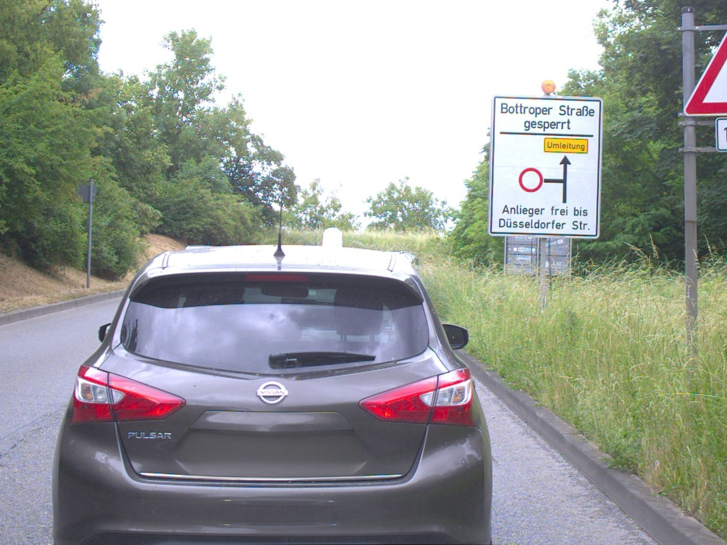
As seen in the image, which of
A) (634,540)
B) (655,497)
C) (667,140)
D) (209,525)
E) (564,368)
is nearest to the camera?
(209,525)

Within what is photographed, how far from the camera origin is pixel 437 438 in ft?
19.3

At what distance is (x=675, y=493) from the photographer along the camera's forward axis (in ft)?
28.5

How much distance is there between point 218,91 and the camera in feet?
261

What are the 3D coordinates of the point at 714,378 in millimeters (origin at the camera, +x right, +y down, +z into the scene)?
(2039, 611, 9042)

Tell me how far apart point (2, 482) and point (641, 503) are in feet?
13.2

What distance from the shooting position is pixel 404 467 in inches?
230

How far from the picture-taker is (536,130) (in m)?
22.2

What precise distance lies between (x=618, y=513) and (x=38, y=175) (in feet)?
85.3

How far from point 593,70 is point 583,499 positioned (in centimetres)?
3927

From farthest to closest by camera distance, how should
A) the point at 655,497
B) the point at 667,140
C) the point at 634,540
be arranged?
the point at 667,140 → the point at 655,497 → the point at 634,540

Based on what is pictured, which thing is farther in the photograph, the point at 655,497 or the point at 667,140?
the point at 667,140

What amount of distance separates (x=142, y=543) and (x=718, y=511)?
3.36 meters

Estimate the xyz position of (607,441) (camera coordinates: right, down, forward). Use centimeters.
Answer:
(156, 107, 994)

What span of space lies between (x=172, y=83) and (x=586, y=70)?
3303cm

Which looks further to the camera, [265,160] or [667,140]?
[265,160]

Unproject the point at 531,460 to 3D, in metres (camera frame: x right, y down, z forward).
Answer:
(1.23, 1.37, 11.42)

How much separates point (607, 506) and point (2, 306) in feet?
70.3

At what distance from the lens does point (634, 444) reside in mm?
9851

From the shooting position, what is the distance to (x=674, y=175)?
32081 millimetres

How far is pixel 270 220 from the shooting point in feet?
248

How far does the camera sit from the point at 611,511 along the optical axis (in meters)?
9.15

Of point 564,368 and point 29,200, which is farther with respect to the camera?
point 29,200
